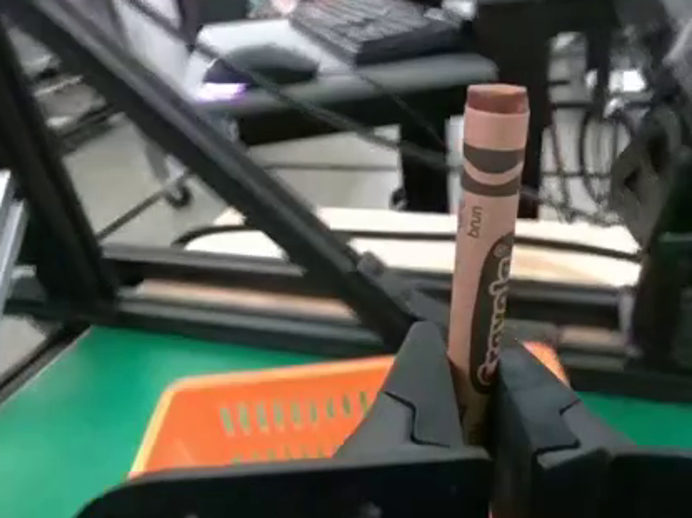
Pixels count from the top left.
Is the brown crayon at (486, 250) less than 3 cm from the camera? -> No.
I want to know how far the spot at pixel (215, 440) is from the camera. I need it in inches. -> 9.0 in.
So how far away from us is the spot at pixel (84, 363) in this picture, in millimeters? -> 333 mm.
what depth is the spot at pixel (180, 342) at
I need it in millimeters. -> 338 mm.
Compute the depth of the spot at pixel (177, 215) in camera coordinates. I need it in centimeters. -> 227.4 cm.
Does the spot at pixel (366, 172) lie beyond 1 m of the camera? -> Yes.
